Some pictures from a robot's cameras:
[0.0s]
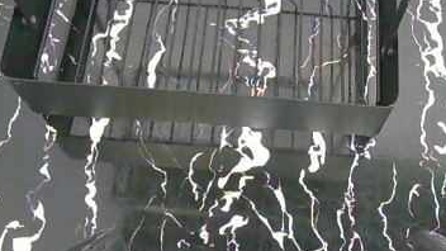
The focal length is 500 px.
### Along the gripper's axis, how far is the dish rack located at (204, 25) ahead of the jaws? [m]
Around 0.311 meters forward.

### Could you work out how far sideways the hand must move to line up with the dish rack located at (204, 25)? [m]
About 0.067 meters to the left.

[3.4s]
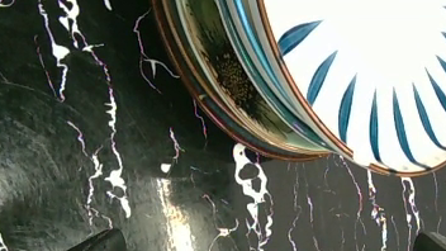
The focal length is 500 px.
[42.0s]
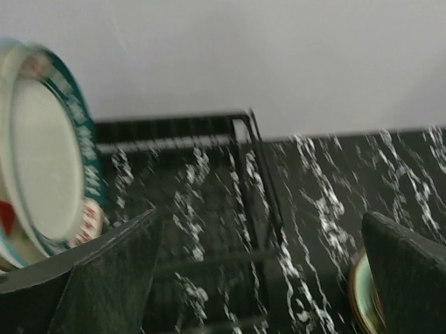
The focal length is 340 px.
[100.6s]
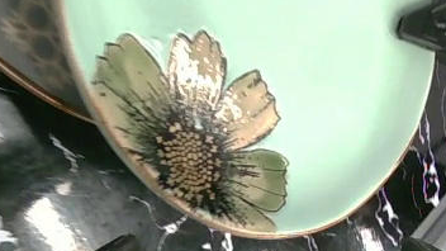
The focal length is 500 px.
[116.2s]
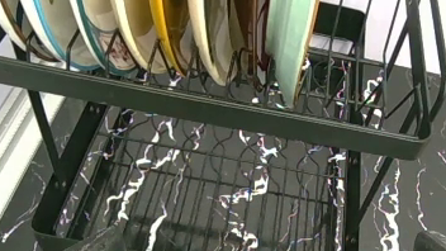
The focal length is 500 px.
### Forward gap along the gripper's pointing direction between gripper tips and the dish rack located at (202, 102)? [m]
That'd be 0.129 meters.

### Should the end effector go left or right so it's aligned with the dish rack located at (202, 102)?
Easy: left.

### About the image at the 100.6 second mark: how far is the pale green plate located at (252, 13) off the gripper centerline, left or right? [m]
0.011 meters to the left or so.

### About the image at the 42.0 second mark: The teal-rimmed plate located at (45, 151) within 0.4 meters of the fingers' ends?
yes

